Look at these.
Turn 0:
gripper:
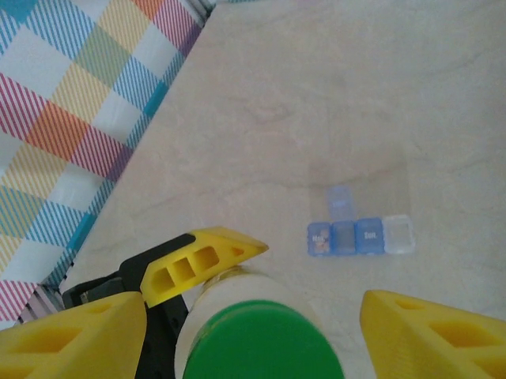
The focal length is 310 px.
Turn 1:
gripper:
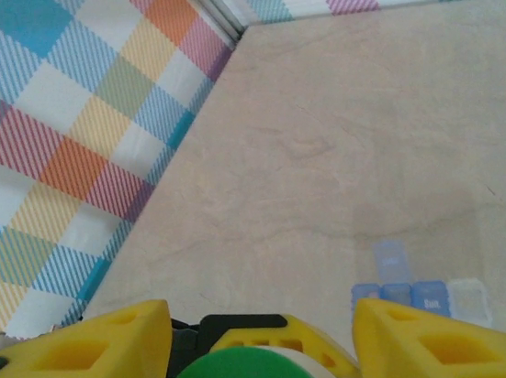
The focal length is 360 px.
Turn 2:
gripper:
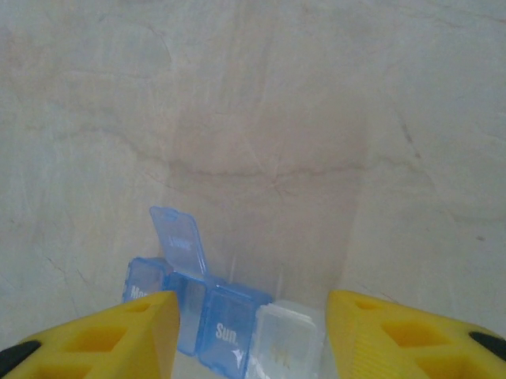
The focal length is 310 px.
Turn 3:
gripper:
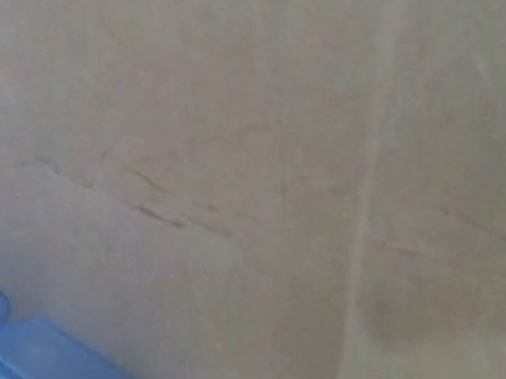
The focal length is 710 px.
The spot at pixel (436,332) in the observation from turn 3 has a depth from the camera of 0.095 metres.
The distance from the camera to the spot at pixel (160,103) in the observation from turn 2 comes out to 0.217 metres.
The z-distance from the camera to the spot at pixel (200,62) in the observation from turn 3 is 0.104 metres.
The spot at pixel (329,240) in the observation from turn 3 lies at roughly 0.099 metres from the camera.
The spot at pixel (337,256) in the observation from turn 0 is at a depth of 0.371 metres.
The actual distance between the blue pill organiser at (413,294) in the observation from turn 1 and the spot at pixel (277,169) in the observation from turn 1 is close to 0.255 metres.
